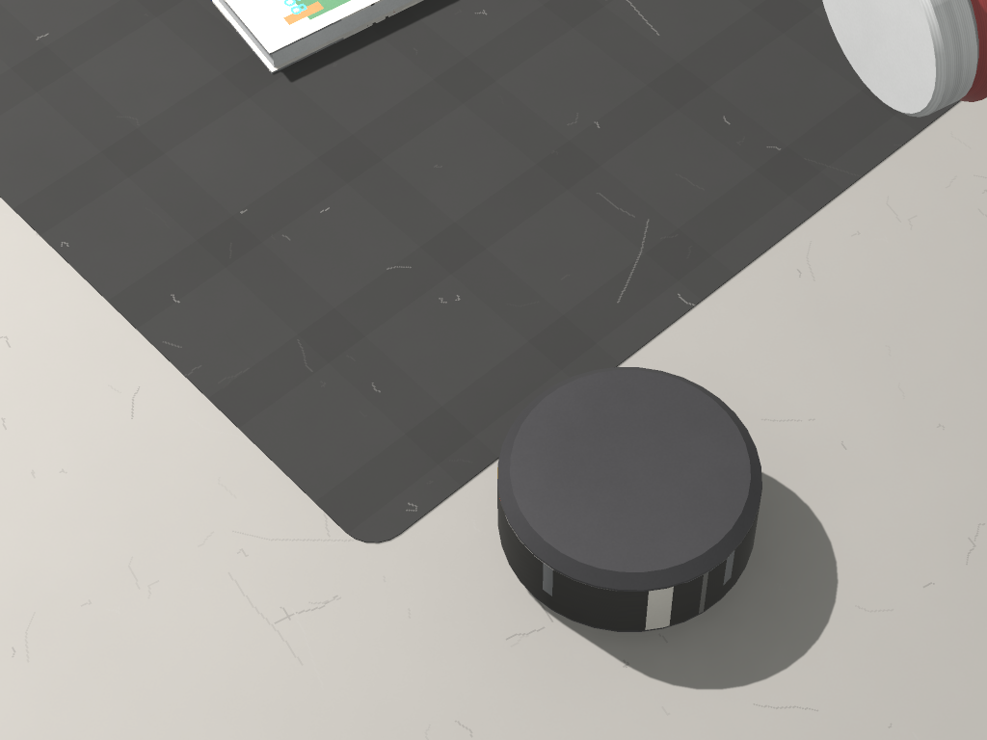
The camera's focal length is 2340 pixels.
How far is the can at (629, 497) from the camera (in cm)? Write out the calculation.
Actual span ≈ 8.7 cm
Edges: (629, 367), (629, 631)
Apparent span = 631 − 367 = 264 px
Depth = focal length × actual span / apparent span = 2340 × 8.7 / 264 = 77.1 cm
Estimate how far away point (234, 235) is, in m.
0.848
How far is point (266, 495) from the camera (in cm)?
78.4
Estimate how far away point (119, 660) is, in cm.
74.9
